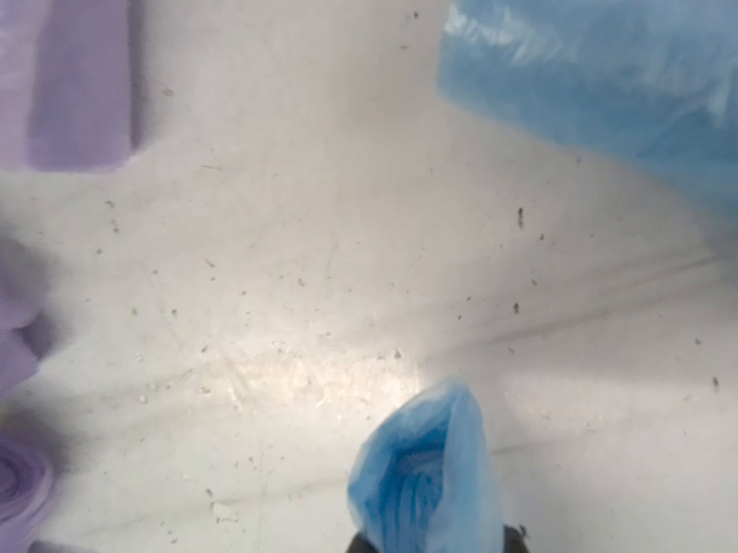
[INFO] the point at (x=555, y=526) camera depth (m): 0.129
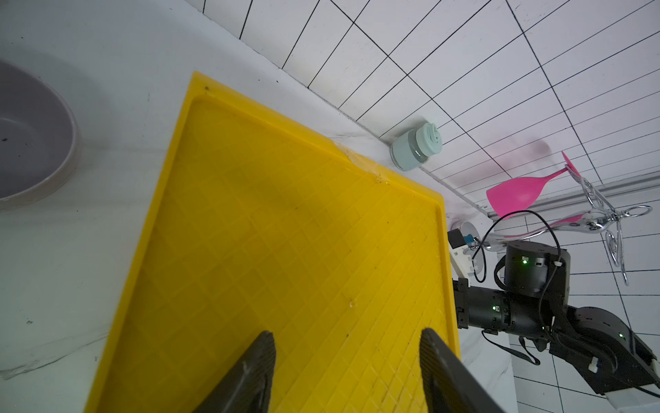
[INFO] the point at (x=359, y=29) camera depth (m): 0.369
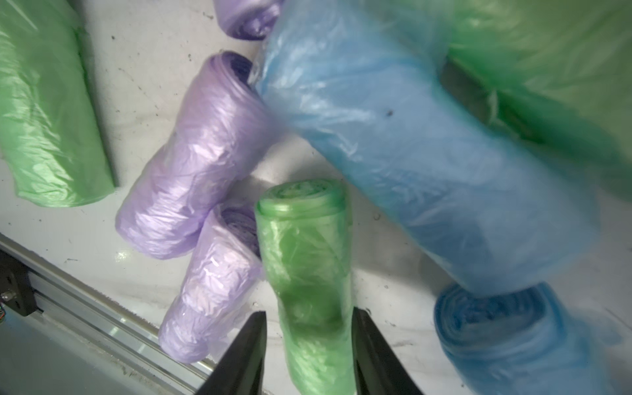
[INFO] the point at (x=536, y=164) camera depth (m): 0.061
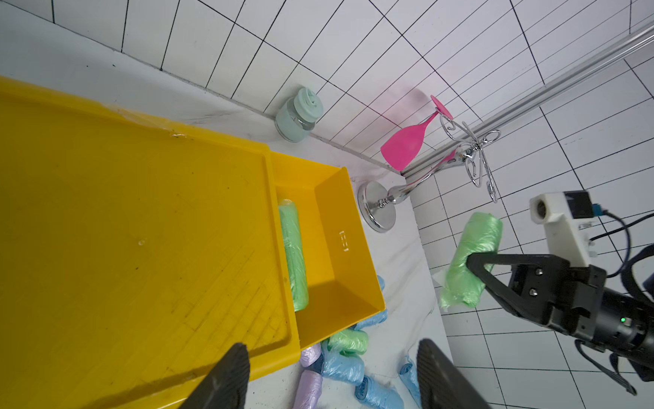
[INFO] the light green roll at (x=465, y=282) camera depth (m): 0.284
